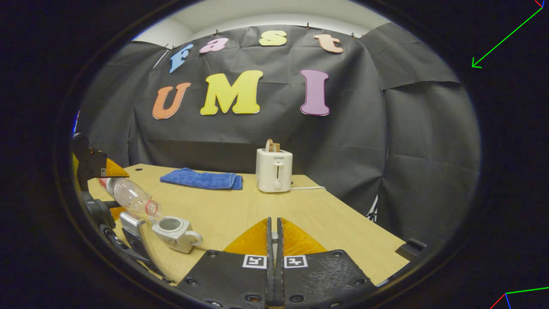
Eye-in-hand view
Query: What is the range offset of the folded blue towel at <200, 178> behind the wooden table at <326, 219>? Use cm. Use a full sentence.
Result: How much farther the folded blue towel at <200, 178> is than the wooden table at <326, 219> from the camera: 21.6 cm.
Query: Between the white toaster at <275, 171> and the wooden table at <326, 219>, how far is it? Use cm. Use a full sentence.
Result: The 3D distance between the wooden table at <326, 219> and the white toaster at <275, 171> comes to 24.8 cm.
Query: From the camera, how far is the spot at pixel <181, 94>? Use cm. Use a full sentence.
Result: The spot at pixel <181, 94> sits 60.2 cm from the camera.
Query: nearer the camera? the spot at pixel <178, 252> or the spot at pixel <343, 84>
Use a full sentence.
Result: When the spot at pixel <178, 252> and the spot at pixel <343, 84> are compared by distance to the camera, the closer is the spot at pixel <178, 252>.
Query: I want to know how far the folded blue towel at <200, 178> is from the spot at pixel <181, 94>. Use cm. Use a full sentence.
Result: distance from the folded blue towel at <200, 178> to the spot at pixel <181, 94> is roughly 59.2 cm
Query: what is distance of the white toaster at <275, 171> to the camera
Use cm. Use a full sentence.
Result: The camera is separated from the white toaster at <275, 171> by 48.1 cm.
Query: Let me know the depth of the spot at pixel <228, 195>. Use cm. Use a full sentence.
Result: The camera sees the spot at pixel <228, 195> at a depth of 44.7 cm.
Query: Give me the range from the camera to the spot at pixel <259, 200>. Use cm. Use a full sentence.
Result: The camera sees the spot at pixel <259, 200> at a depth of 43.5 cm.
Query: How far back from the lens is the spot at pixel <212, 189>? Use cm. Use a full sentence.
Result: From where the picture was taken, the spot at pixel <212, 189> is about 47.7 cm away.
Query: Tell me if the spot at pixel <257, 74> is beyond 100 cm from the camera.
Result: no
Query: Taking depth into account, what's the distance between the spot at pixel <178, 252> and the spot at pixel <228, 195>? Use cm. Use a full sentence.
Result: The 3D distance between the spot at pixel <178, 252> and the spot at pixel <228, 195> comes to 30.0 cm.
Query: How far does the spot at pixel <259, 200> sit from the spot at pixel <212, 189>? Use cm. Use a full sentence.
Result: The 3D distance between the spot at pixel <212, 189> and the spot at pixel <259, 200> comes to 18.5 cm.
